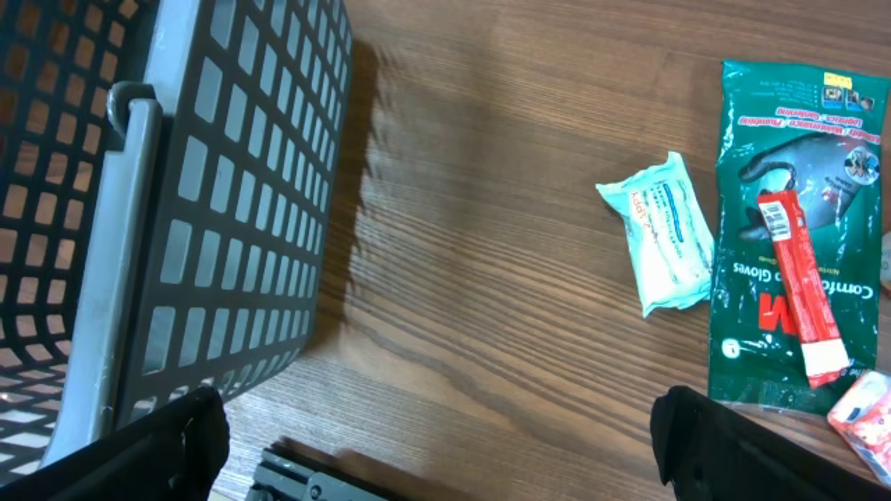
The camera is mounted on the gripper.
How far to the left or right of where the gripper is pointing is the grey basket @ (190,315) in cm? -> 11.5 cm left
Relative to the gripper, is the small teal packet @ (650,199) on the left? Reply YES or NO. -> NO
Relative to the hand, does the red stick packet @ (824,352) fall on the left or right? -> Right
How much farther forward along the tool axis is the red stick packet @ (824,352) than the fingertips in cm? -> 20.5 cm
Along the tool's pointing axis, how far past the tip is the small teal packet @ (650,199) in cm? -> 27.2 cm
Determine the axial distance between the fingertips and the grey basket @ (190,315). (Unit: cm) -> 9.8 cm
